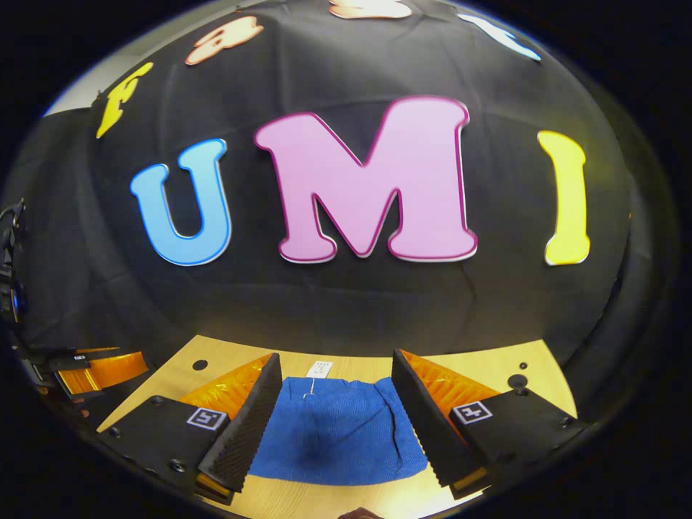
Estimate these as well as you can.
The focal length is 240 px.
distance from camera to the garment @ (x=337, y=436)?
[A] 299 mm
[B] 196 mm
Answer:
[A] 299 mm
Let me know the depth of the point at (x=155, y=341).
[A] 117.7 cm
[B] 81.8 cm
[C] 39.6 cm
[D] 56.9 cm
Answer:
[D] 56.9 cm
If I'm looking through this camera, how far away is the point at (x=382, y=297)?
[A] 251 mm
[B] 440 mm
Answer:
[B] 440 mm
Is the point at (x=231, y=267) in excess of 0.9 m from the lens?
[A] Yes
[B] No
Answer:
[B] No
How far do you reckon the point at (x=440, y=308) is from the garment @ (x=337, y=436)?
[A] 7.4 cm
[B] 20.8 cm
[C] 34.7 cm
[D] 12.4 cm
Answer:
[C] 34.7 cm
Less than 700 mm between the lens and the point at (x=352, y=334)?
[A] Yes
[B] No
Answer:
[A] Yes
